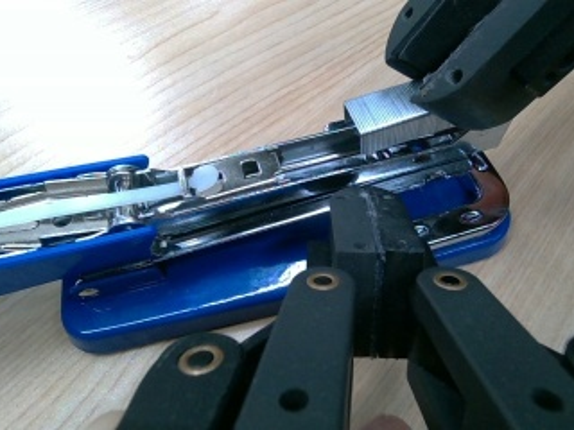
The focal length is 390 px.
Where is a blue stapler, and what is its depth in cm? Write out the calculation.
Position in the image: (171, 246)
Edge pixels: (210, 162), (246, 319)
Size in pixels = √((246 − 210)² + (319 − 162)²) = 161 px
Actual size ≈ 4.3 cm
Distance from the camera = focal length × actual size / size in pixels = 390 × 4.3 / 161 = 10.4 cm
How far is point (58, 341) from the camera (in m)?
0.104
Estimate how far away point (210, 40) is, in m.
0.186
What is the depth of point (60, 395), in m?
0.097
